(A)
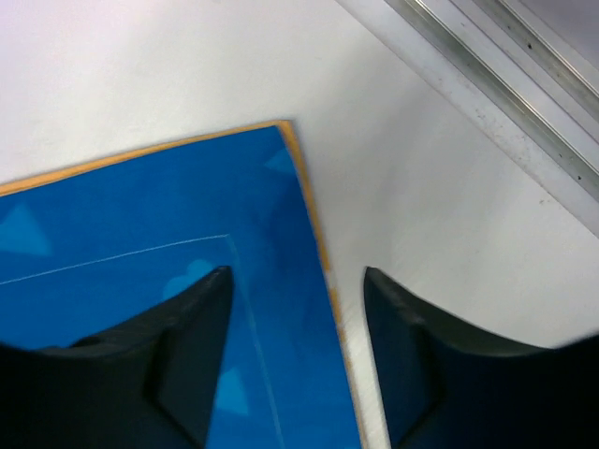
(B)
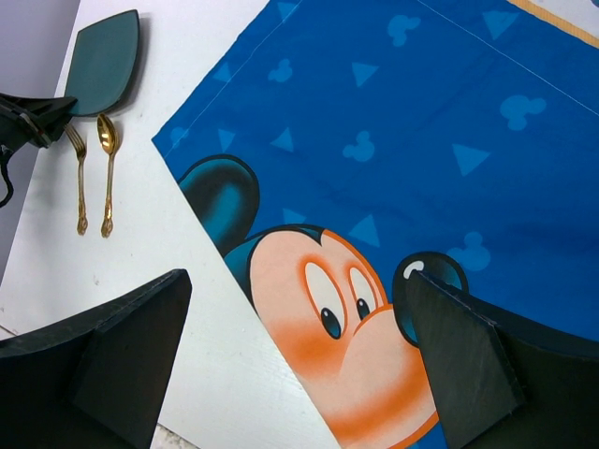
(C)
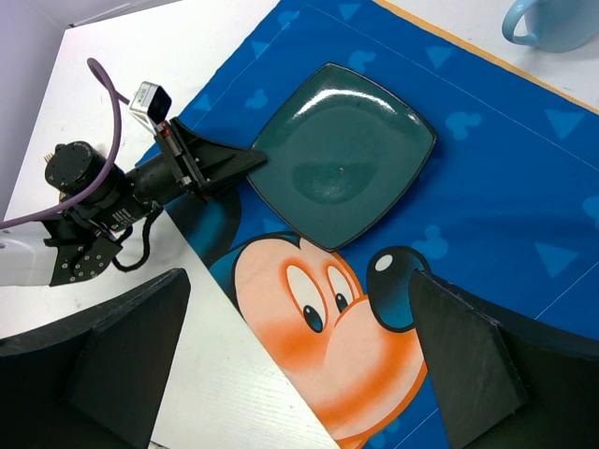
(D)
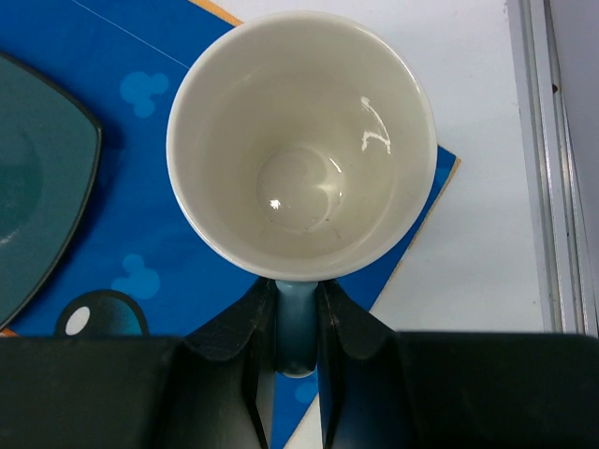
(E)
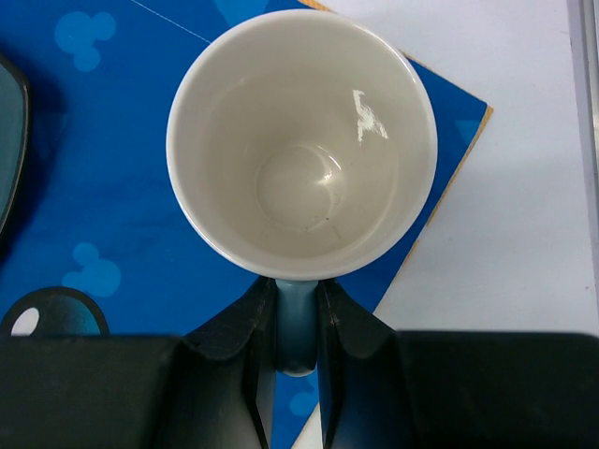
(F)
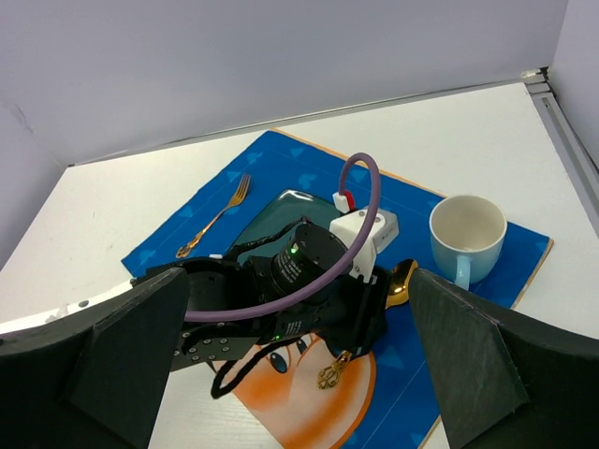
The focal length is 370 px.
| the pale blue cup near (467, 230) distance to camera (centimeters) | 47.0 |
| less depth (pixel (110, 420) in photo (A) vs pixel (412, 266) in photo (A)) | pixel (110, 420) in photo (A) |
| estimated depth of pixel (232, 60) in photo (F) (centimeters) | 73.7 |
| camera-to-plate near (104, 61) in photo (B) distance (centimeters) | 63.2 |
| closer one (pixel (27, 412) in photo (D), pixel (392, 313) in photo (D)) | pixel (27, 412) in photo (D) |
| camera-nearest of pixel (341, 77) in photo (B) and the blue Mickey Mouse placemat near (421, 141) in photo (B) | blue Mickey Mouse placemat near (421, 141) in photo (B) |
